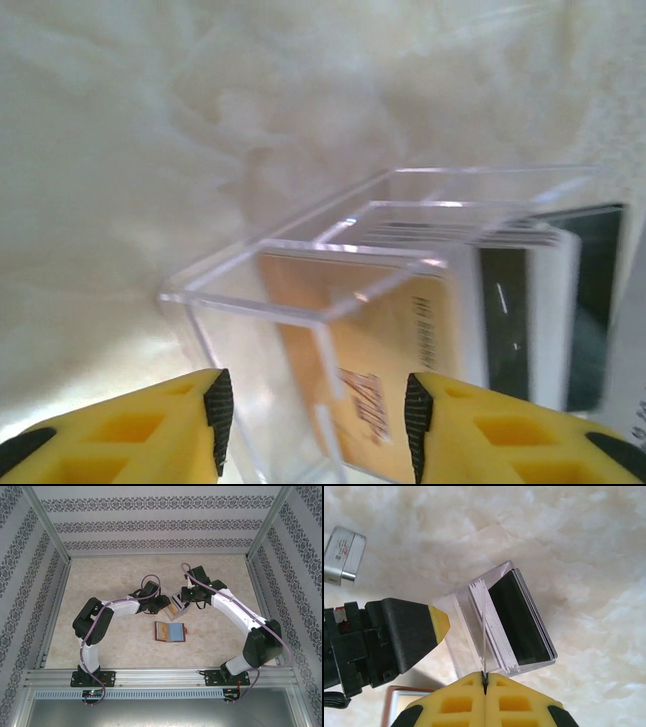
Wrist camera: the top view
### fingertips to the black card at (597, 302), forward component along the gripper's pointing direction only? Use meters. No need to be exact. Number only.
0.04

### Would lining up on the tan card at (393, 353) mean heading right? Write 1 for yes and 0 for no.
1

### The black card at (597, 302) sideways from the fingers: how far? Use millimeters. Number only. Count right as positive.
89

